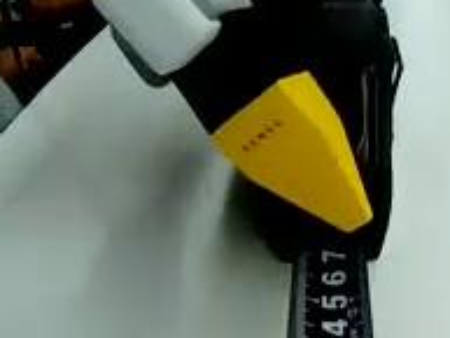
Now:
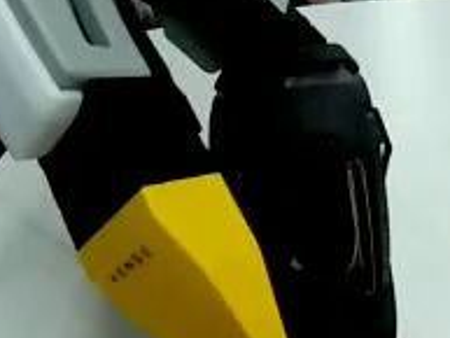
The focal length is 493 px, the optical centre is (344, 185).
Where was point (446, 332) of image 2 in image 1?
[443, 232]
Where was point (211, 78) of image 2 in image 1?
hidden
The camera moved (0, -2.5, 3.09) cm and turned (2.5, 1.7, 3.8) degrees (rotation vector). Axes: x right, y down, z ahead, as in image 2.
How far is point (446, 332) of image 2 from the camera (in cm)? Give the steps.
Match in image 1: (443, 232)
Lens distortion: too large to triangulate
Depth by eye: about 15.8 cm
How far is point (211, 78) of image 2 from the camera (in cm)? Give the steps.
Match in image 1: hidden, so can't triangulate
Depth by eye: about 33.8 cm
